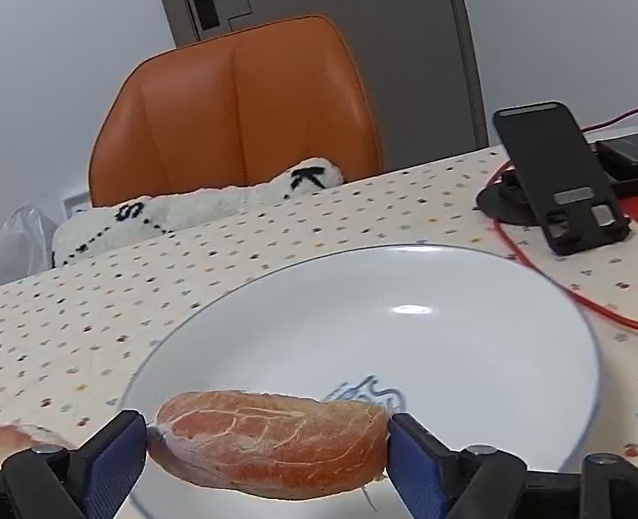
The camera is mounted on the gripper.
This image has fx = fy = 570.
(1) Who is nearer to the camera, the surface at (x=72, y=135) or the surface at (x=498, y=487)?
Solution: the surface at (x=498, y=487)
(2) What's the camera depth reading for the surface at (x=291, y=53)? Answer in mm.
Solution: 769 millimetres
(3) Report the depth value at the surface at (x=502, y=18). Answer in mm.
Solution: 1426 millimetres
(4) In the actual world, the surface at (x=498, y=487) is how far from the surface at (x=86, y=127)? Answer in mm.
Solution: 1759 millimetres
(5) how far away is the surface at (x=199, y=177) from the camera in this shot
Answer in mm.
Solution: 863 millimetres
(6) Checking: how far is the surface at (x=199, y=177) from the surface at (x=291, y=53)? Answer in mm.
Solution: 239 millimetres
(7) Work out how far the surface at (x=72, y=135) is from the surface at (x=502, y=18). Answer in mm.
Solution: 1308 millimetres
